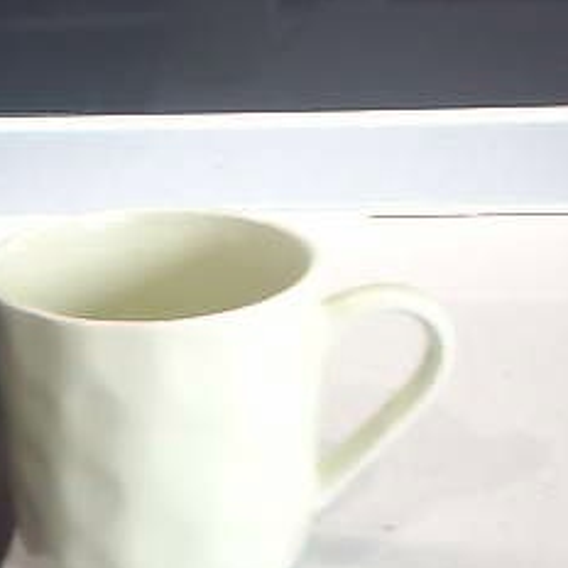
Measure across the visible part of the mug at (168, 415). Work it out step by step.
Actual size ≈ 12.1 cm
Endpoints: (5, 439), (441, 376)
Size in the image = √((441 - 5)² + (439 - 376)²) = 441 px
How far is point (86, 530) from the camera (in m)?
0.282
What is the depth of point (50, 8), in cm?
59.5
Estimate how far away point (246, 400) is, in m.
0.269
